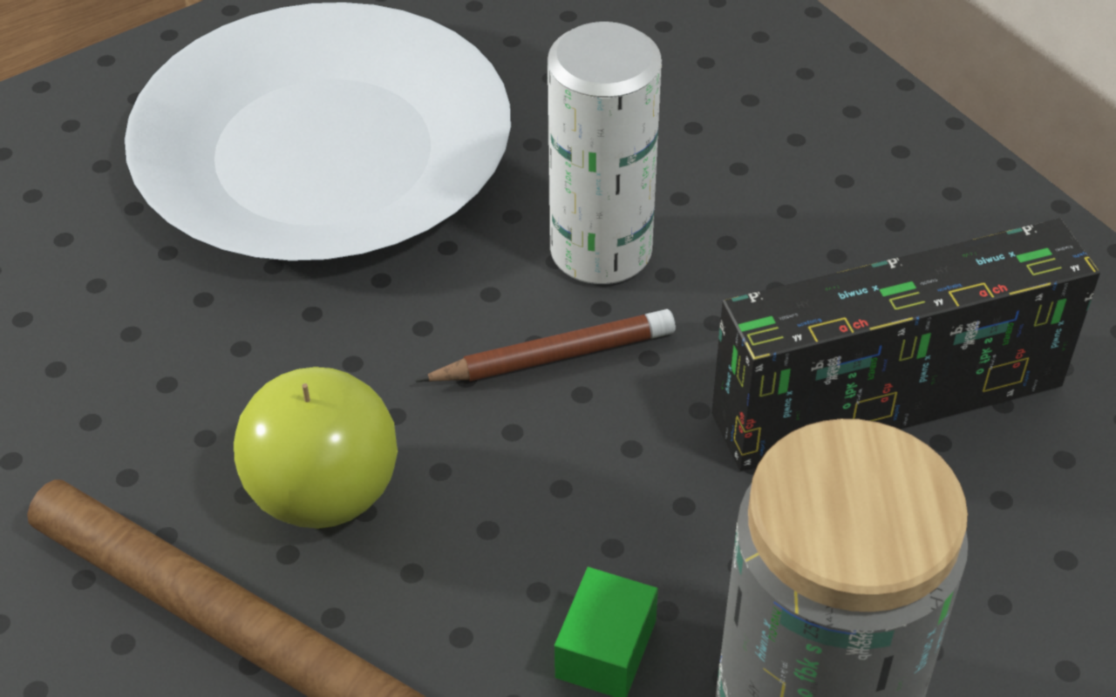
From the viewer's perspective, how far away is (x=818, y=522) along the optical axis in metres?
0.604

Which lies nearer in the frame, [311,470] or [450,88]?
[311,470]

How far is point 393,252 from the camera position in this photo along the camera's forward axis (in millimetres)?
907

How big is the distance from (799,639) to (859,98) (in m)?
0.454

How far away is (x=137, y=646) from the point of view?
0.751m

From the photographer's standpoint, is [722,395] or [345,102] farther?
[345,102]

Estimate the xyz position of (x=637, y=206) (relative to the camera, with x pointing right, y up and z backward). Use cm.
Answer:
(3.9, 7.0, -85.1)

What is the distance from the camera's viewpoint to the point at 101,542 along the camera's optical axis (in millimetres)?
758

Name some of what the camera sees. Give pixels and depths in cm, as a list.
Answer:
- block [605, 632]: 72.2 cm
- jar [843, 566]: 59.2 cm

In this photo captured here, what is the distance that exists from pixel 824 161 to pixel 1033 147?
25.8 centimetres

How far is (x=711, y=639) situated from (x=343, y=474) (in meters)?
0.175

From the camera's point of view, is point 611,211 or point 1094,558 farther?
point 611,211

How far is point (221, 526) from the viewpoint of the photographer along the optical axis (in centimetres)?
79.2

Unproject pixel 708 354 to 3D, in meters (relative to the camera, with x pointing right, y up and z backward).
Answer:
(0.075, -0.003, -0.859)

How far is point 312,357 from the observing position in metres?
0.859

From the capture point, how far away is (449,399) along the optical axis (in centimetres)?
84.1

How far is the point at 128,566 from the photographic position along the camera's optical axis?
2.468 feet

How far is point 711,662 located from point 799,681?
0.114 meters
